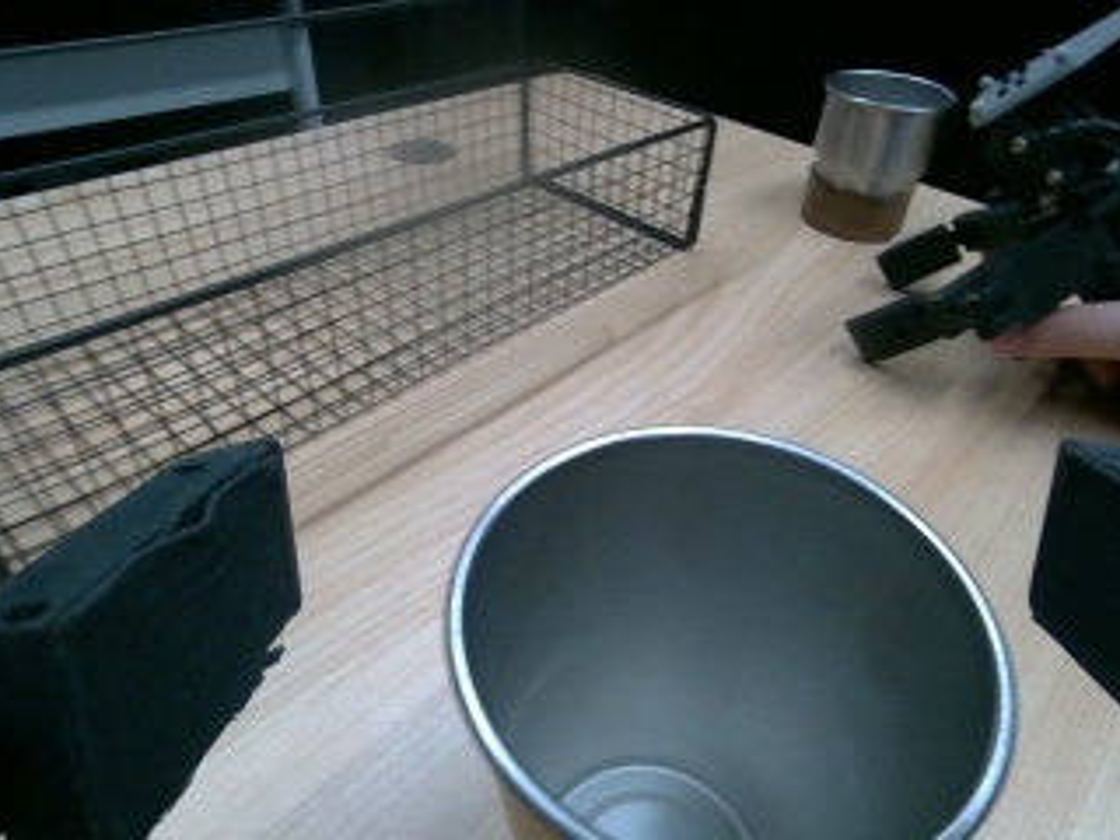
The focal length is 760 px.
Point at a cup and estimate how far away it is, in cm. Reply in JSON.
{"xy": [862, 113], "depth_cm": 43.3}
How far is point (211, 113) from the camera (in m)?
2.123
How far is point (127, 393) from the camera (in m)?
0.316
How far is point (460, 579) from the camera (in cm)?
11.9
